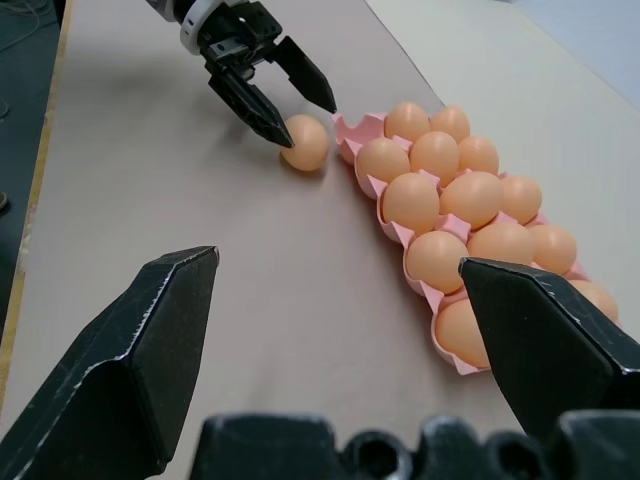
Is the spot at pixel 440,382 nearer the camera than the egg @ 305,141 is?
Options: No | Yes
Yes
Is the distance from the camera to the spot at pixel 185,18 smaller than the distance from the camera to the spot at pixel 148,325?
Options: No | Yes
No
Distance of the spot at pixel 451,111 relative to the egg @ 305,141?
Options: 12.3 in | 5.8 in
5.8 in
